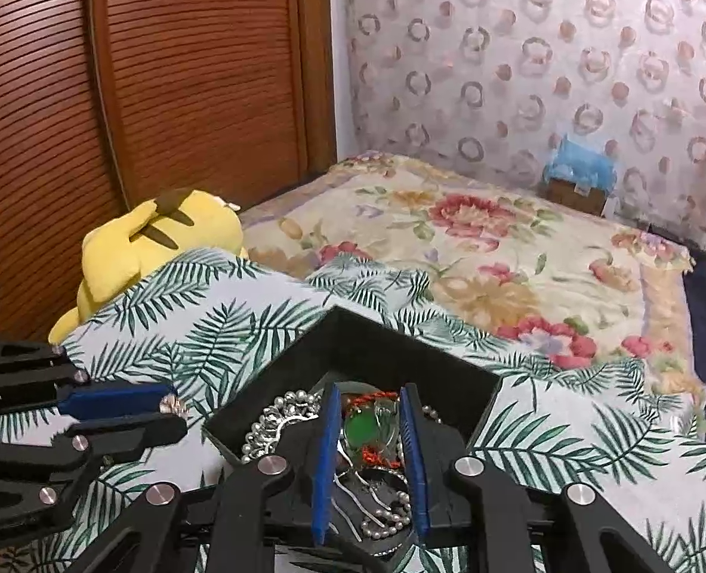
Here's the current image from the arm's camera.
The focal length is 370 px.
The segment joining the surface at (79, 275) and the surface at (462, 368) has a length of 950 mm.
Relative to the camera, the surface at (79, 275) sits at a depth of 757 mm.
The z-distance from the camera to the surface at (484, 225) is 1043 mm.
